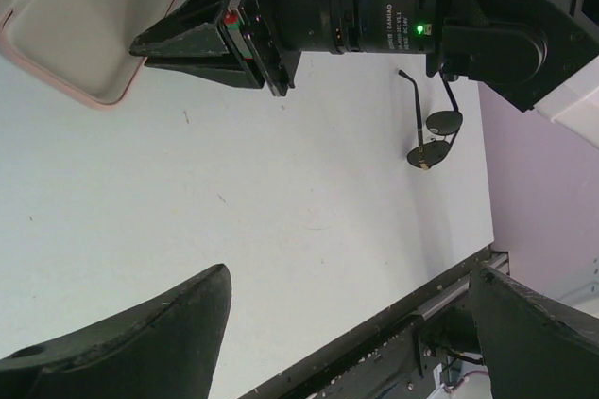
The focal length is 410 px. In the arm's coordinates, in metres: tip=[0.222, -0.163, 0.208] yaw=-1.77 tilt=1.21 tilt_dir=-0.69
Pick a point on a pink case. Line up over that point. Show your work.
Pink case: pixel (63, 35)
Going straight down, the gripper lands at: (122, 267)
Gap right in the image ≈ -0.044 m
Gap up in the image ≈ 0.146 m
Image right, in the arm's axes = (cos(yaw), sin(yaw)) = (cos(-1.77), sin(-1.77)) = (-0.198, -0.980)
Image up, in the arm's axes = (-sin(yaw), cos(yaw)) = (0.980, -0.198)
Move = gap right × image right + gap up × image up = -0.044 × (-0.198, -0.980) + 0.146 × (0.980, -0.198) = (0.152, 0.014) m
Target = tip + move = (0.222, -0.163) + (0.152, 0.014) = (0.374, -0.149) m
Length of the move = √(0.152² + 0.014²) = 0.153 m
Already lined up (within 0.02 m)? 0.153 ≥ 0.02, so no
